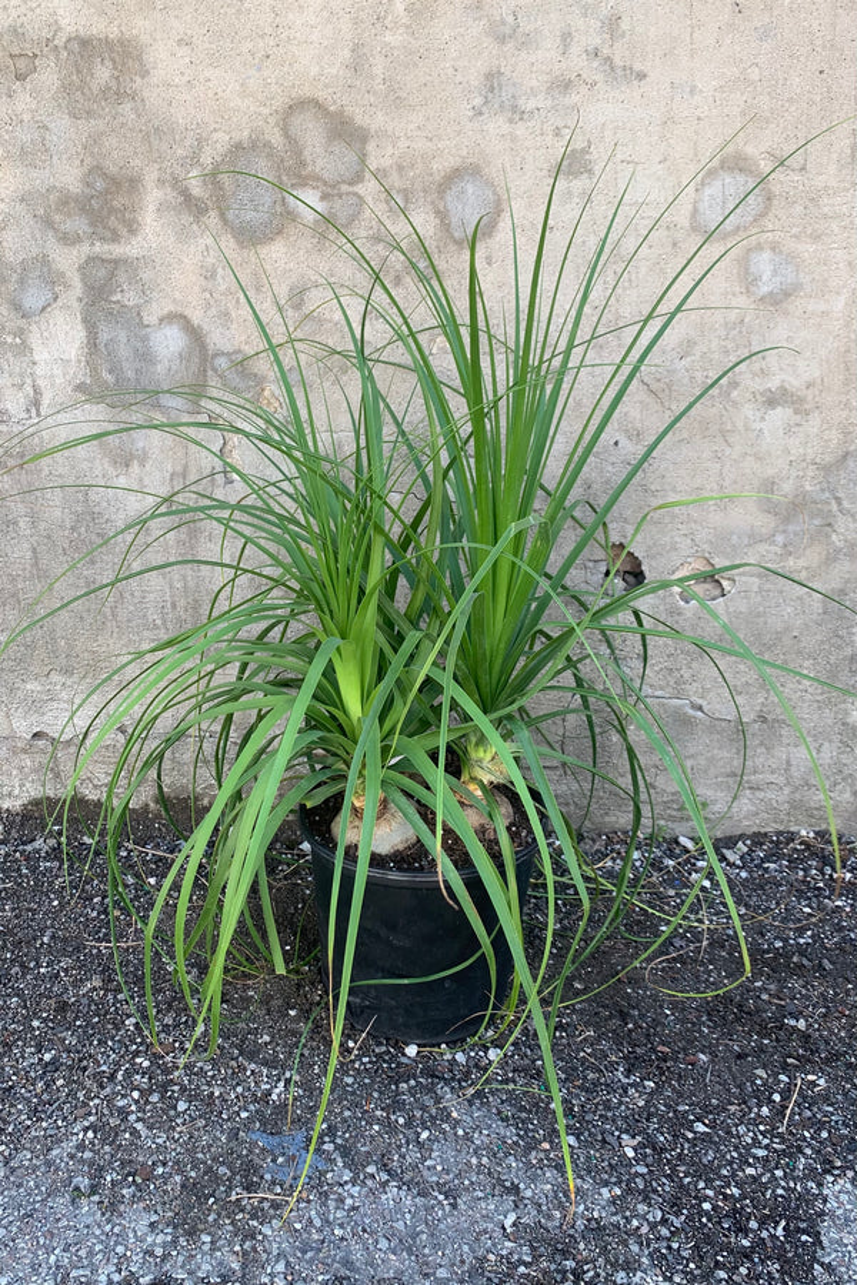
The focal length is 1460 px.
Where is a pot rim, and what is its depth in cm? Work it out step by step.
Location: (400, 875)
Edges: (303, 838), (532, 858)
Apparent size = sqrt((532 - 303)**2 + (858 - 838)**2) = 230 px
Physical size ~ 26.8 cm
Depth = focal length * physical size / apparent size = 1460 * 26.8 / 230 = 170.1 cm
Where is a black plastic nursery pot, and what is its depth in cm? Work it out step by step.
Location: (414, 948)
Edges: (300, 820), (489, 1011)
Apparent size = sqrt((489 - 300)**2 + (1011 - 820)**2) = 269 px
Physical size ~ 32.8 cm
Depth = focal length * physical size / apparent size = 1460 * 32.8 / 269 = 178.0 cm
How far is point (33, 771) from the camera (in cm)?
230.7
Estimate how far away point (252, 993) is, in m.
1.907
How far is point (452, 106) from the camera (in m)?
1.958
